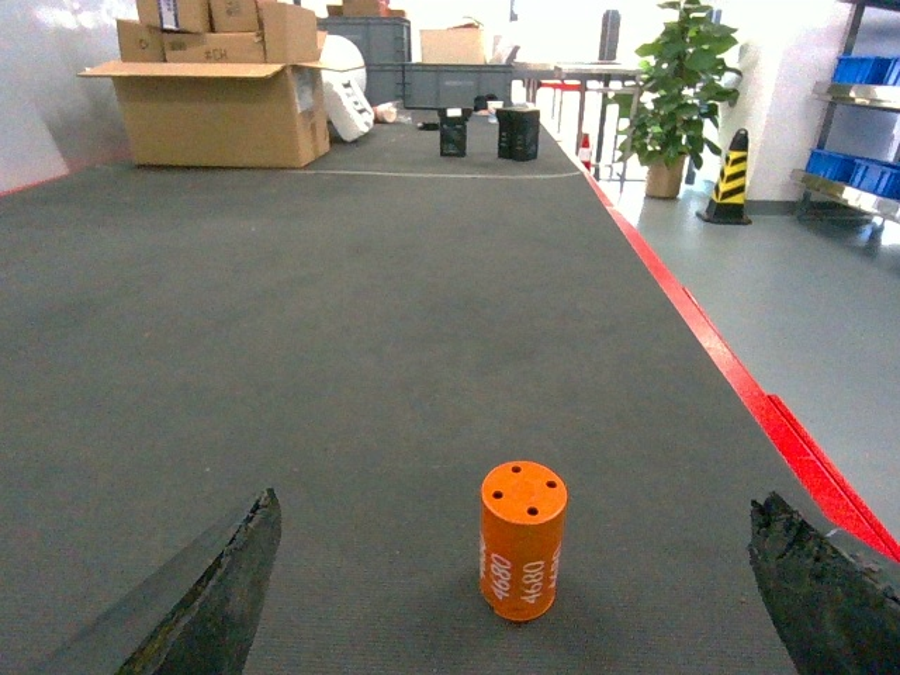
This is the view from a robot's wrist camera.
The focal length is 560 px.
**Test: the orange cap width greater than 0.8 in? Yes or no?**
Yes

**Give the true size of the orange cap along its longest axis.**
3.5 in

